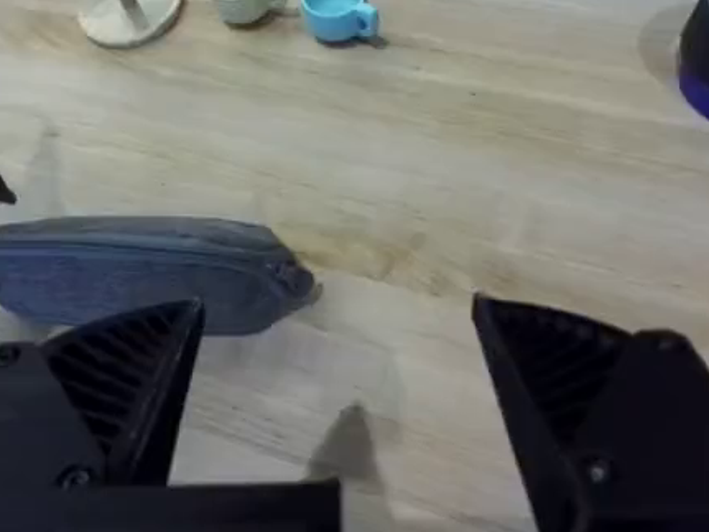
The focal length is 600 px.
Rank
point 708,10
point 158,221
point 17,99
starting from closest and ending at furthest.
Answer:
point 158,221 < point 708,10 < point 17,99

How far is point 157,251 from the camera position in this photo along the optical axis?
14.28 inches

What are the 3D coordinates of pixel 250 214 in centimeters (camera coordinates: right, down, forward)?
(-8.1, -4.0, 46.6)

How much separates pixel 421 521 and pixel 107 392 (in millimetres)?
284

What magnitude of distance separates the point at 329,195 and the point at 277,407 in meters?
0.166

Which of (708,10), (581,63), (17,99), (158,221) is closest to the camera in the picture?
(158,221)

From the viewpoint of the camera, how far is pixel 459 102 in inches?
19.26

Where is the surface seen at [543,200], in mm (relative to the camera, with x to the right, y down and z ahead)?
(139, -49, 449)

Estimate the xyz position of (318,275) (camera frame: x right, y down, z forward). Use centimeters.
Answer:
(-2.7, 0.7, 44.1)

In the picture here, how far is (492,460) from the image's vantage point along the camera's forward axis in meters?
0.382

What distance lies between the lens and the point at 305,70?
517mm

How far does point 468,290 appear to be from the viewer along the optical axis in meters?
0.426

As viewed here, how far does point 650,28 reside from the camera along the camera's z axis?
501 mm

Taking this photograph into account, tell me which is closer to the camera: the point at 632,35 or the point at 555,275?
the point at 555,275

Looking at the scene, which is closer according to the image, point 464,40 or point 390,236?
point 390,236

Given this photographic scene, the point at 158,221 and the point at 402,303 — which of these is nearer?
the point at 158,221

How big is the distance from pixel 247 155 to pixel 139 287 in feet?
0.508

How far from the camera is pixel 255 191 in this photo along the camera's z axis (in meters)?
0.474

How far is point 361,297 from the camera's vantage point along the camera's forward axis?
43.2 cm

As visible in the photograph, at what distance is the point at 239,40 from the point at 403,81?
0.157 meters

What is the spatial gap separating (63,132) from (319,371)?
314 mm

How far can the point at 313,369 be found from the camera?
1.361 ft

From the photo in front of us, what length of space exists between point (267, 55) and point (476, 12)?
186 mm
